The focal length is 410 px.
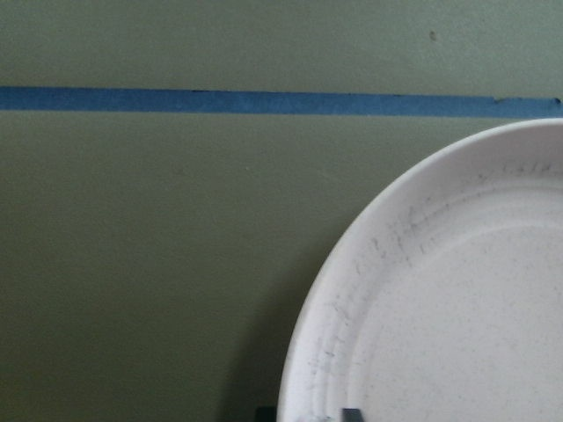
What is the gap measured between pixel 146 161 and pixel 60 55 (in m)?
0.057

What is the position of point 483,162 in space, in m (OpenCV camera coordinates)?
(0.080, -0.020, 0.163)

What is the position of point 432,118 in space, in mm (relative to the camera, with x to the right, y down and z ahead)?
(67, -43, 183)

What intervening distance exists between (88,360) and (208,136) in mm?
102

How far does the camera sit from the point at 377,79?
181 millimetres

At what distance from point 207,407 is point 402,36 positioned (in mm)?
180

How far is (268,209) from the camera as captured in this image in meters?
0.172

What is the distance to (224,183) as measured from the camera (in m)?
0.171

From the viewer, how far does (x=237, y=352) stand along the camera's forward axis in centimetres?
16.6

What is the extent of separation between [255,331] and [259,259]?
0.029 metres

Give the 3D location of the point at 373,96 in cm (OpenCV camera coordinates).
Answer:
(4.0, -5.2, 18.1)

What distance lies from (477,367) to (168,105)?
0.168 m

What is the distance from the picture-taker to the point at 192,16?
6.90 inches

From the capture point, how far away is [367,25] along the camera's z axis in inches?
7.20

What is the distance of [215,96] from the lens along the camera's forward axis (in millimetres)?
174

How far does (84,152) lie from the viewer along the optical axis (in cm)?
16.7

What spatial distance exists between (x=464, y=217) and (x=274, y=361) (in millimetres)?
99

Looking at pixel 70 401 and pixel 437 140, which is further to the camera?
pixel 437 140

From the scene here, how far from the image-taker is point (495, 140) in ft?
0.521

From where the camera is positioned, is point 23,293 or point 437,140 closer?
point 23,293
